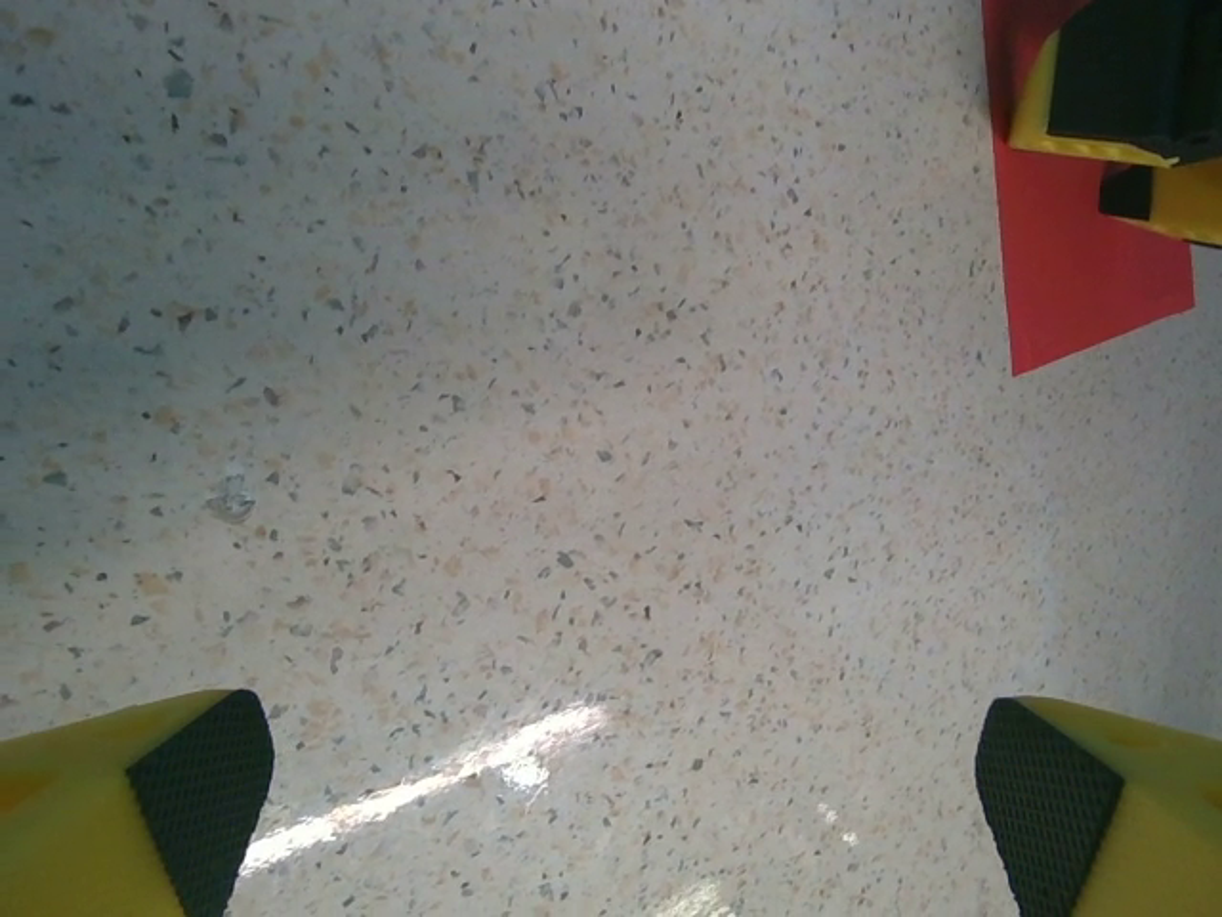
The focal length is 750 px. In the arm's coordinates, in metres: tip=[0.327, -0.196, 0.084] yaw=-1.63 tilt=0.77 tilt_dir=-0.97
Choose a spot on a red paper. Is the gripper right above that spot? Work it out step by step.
Red paper: pixel (1093, 277)
Going straight down, the gripper lands at: (404, 616)
Error right in the picture ≈ 0.314 m
Error up in the picture ≈ 0.107 m
Picture right, in the arm's axes = (cos(yaw), sin(yaw)) = (cos(-1.63), sin(-1.63)) = (-0.059, -0.998)
Picture up, in the arm's axes = (-sin(yaw), cos(yaw)) = (0.998, -0.059)
Move = error right × picture right + error up × picture up = 0.314 × (-0.059, -0.998) + 0.107 × (0.998, -0.059) = (0.088, -0.320) m
Target = tip + move = (0.327, -0.196) + (0.088, -0.320) = (0.415, -0.516) m
Length of the move = √(0.088² + (-0.320)²) = 0.332 m
Lined up (within 0.02 m)? 0.332 ≥ 0.02, so no
